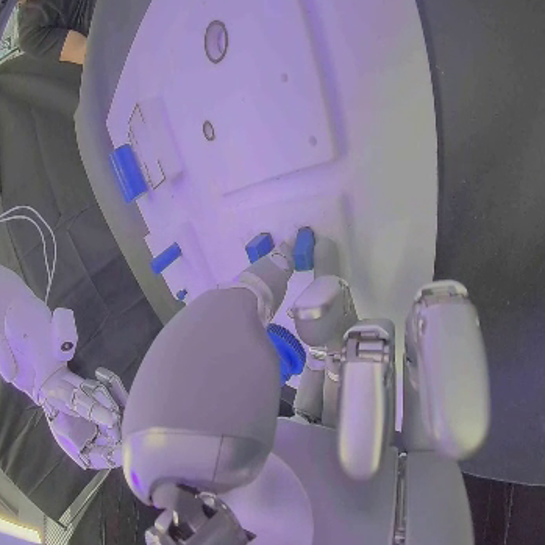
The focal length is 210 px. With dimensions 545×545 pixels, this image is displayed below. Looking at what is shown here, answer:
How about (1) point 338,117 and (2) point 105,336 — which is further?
(2) point 105,336

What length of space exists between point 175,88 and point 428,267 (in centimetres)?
21.2

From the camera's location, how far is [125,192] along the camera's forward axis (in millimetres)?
238

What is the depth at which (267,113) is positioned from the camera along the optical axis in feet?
0.361

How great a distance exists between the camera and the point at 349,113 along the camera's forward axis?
3.59 inches

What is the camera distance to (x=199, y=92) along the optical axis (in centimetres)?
13.2

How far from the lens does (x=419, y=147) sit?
7.9 cm

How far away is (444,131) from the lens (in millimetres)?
72

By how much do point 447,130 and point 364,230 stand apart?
2.46 inches

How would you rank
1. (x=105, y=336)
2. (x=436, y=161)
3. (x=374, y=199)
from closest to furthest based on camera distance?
(x=436, y=161) < (x=374, y=199) < (x=105, y=336)

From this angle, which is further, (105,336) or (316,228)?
(105,336)

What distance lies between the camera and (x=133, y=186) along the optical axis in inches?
9.43

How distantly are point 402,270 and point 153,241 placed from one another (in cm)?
32.4

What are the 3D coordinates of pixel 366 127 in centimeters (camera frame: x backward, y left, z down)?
(-9.0, -4.5, -5.8)

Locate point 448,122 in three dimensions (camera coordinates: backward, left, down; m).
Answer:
(-0.068, -0.079, -0.058)

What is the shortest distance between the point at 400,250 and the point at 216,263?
0.599 ft

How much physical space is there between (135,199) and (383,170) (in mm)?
290

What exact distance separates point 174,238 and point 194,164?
3.93 inches

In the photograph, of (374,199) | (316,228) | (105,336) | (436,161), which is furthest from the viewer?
(105,336)

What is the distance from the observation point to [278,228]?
147 mm

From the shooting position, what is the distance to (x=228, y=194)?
6.58 inches

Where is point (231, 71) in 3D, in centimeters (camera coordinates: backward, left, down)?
(-11.0, 2.6, -10.0)
